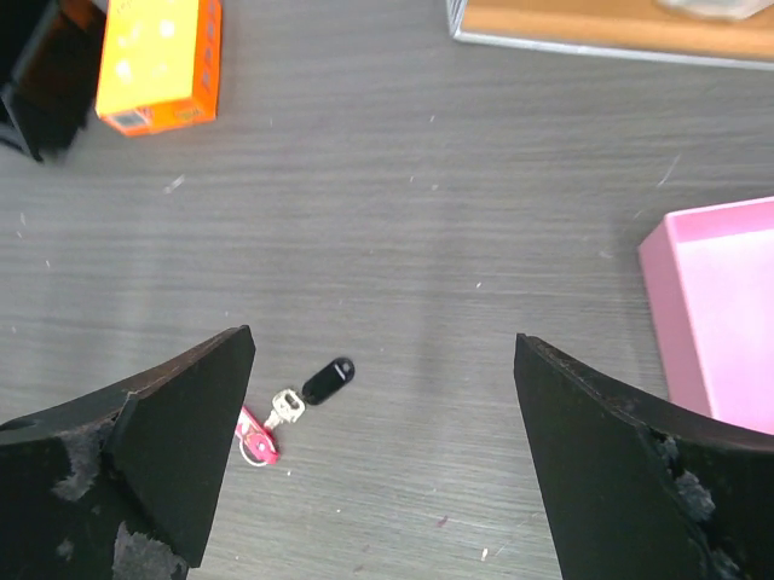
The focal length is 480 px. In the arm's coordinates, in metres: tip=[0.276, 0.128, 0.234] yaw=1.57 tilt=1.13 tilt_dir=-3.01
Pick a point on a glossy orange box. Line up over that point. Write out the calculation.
Glossy orange box: pixel (160, 73)
Going straight down, the gripper lands at: (462, 381)
Offset right in the picture ≈ -0.263 m
Offset up in the picture ≈ 0.278 m
Picture right, in the arm's axes = (cos(yaw), sin(yaw)) = (cos(1.57), sin(1.57)) = (0.001, 1.000)
Picture up, in the arm's axes = (-sin(yaw), cos(yaw)) = (-1.000, 0.001)
Move = offset right × picture right + offset up × picture up = -0.263 × (0.001, 1.000) + 0.278 × (-1.000, 0.001) = (-0.278, -0.263) m
Target = tip + move = (0.276, 0.128) + (-0.278, -0.263) = (-0.002, -0.135) m
Length of the move = √((-0.278)² + (-0.263)²) = 0.383 m
Lined up already (within 0.02 m)? 0.383 ≥ 0.02, so no
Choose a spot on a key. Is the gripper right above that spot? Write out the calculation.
Key: pixel (288, 405)
Going straight down, the gripper lands at: (462, 381)
Offset right in the picture ≈ -0.141 m
Offset up in the picture ≈ -0.019 m
Picture right, in the arm's axes = (cos(yaw), sin(yaw)) = (cos(1.57), sin(1.57)) = (0.001, 1.000)
Picture up, in the arm's axes = (-sin(yaw), cos(yaw)) = (-1.000, 0.001)
Move = offset right × picture right + offset up × picture up = -0.141 × (0.001, 1.000) + (-0.019) × (-1.000, 0.001) = (0.019, -0.141) m
Target = tip + move = (0.276, 0.128) + (0.019, -0.141) = (0.295, -0.013) m
Length of the move = √(0.019² + (-0.141)²) = 0.142 m
Lined up (within 0.02 m)? 0.142 ≥ 0.02, so no
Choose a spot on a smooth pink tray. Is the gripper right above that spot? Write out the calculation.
Smooth pink tray: pixel (708, 259)
Going straight down, the gripper lands at: (462, 381)
Offset right in the picture ≈ 0.175 m
Offset up in the picture ≈ 0.083 m
Picture right, in the arm's axes = (cos(yaw), sin(yaw)) = (cos(1.57), sin(1.57)) = (0.001, 1.000)
Picture up, in the arm's axes = (-sin(yaw), cos(yaw)) = (-1.000, 0.001)
Move = offset right × picture right + offset up × picture up = 0.175 × (0.001, 1.000) + 0.083 × (-1.000, 0.001) = (-0.083, 0.175) m
Target = tip + move = (0.276, 0.128) + (-0.083, 0.175) = (0.193, 0.303) m
Length of the move = √((-0.083)² + 0.175²) = 0.194 m
Lined up (within 0.02 m)? 0.194 ≥ 0.02, so no
